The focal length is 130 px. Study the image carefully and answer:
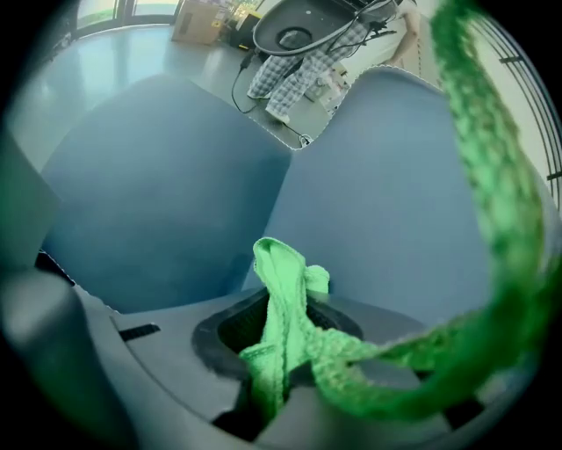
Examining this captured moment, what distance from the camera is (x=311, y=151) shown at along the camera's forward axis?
236mm

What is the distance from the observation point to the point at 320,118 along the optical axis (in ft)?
5.031

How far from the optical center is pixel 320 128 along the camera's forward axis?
4.515ft
